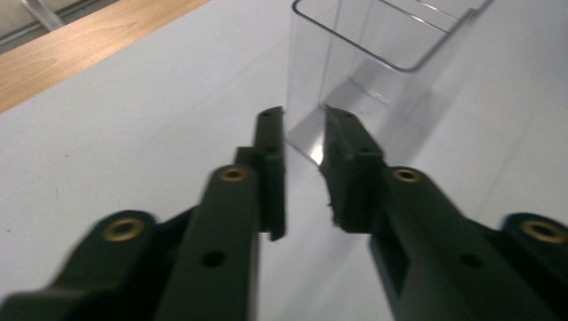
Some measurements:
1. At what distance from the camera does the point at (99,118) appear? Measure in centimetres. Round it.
The camera is 22 cm from the point at (99,118).
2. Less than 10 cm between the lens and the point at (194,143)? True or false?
false
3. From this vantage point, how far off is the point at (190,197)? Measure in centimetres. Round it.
It's about 19 cm away.
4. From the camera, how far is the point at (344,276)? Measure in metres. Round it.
I'd say 0.17 m.
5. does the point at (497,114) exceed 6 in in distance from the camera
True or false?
true
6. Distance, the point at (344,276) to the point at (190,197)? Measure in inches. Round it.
Around 4 in, point to point.
